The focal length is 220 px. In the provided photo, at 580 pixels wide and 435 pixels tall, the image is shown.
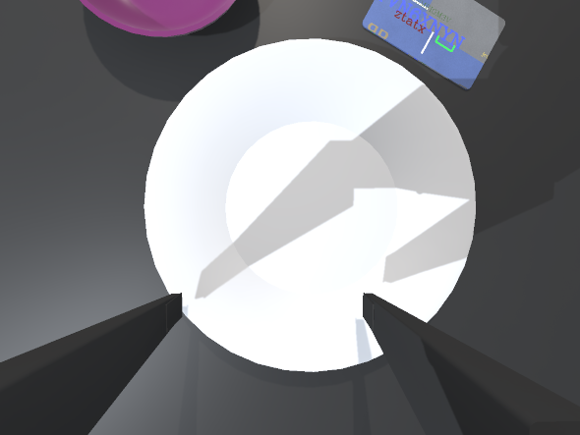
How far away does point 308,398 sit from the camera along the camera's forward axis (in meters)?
0.156

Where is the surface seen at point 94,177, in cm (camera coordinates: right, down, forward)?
(-12.4, -2.6, 14.6)

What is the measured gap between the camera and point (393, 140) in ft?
0.461

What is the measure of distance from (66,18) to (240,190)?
152mm

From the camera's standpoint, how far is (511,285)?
156 millimetres

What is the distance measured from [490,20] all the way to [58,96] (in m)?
0.288

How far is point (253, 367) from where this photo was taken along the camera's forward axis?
0.154 meters

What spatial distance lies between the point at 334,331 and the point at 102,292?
153mm

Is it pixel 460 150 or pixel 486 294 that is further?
pixel 486 294

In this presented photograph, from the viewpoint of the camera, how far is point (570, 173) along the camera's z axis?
6.00 inches

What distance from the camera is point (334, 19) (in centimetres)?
14.4

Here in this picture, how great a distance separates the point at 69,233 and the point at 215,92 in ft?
0.426

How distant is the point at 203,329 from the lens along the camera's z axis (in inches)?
5.32

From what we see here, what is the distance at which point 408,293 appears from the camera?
141mm

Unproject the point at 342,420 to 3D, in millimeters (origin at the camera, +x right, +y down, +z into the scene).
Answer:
(38, 142, 158)
